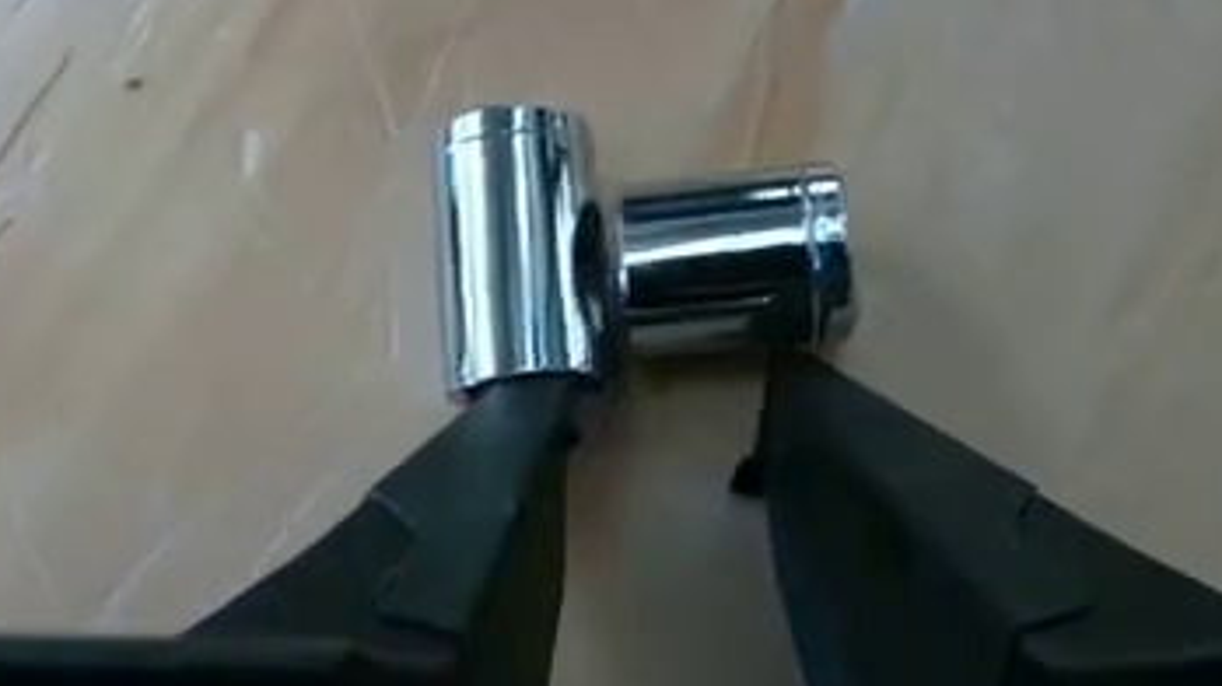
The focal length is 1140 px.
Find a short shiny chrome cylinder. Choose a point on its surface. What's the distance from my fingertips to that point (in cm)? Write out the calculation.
Where the fingertips would meet: pixel (680, 407), depth ≈ 11.0 cm
Short shiny chrome cylinder: pixel (733, 285), depth ≈ 9.8 cm
Forward = object depth − fingertip depth = 9.8 − 11.0 = -1.2 cm
Right of the fingertips ≈ 0.3 cm
Down from the fingertips ≈ -1.3 cm
Straight-line distance = √(forward² + right² + down²) = √((-1.2)² + 0.3² + (-1.3)²) = 1.8 cm
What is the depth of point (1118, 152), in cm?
10.5
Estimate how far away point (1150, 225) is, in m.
0.10
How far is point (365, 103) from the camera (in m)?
0.12
